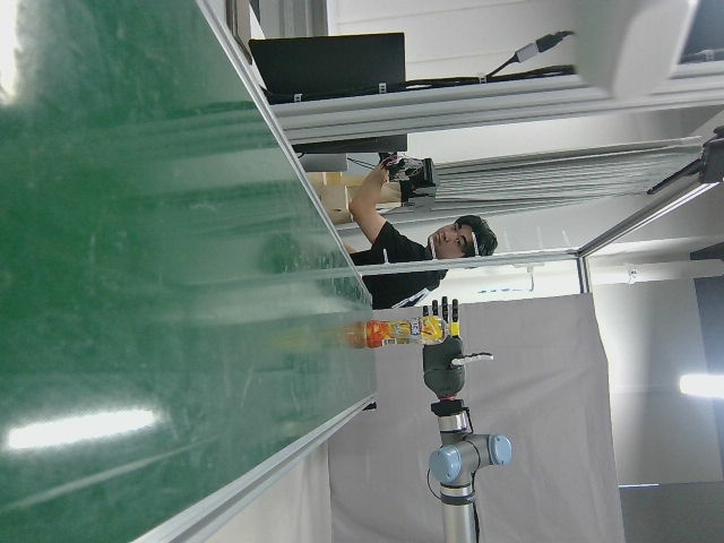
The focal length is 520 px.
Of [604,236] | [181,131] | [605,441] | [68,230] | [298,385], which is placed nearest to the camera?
[68,230]

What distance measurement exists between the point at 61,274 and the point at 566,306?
176.1 cm

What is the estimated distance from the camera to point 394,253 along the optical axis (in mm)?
1968

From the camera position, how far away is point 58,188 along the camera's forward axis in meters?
0.148

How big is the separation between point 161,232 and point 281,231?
214mm

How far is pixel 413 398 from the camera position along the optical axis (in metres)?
1.719

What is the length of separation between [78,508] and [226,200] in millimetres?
179

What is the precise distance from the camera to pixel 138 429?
0.181m

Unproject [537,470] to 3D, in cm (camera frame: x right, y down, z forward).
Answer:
(55.3, 63.2, 165.6)

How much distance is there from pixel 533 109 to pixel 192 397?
586 mm

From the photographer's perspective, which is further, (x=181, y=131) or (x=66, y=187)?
(x=181, y=131)

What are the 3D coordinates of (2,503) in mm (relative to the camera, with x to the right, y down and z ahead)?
(-84, 54, 120)

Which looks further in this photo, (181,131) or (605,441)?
(605,441)

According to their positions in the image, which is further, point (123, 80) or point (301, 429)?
point (301, 429)

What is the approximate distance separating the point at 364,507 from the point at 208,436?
5.271 ft

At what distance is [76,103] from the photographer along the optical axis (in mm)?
159

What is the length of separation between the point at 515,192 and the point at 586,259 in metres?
1.341

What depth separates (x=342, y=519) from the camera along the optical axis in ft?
5.564

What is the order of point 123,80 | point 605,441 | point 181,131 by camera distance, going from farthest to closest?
point 605,441 → point 181,131 → point 123,80

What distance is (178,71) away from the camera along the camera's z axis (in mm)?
238

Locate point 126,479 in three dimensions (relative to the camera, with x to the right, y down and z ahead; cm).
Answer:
(-7.8, 6.9, 17.2)

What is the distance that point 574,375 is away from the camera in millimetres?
1695

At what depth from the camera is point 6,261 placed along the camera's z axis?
0.127m
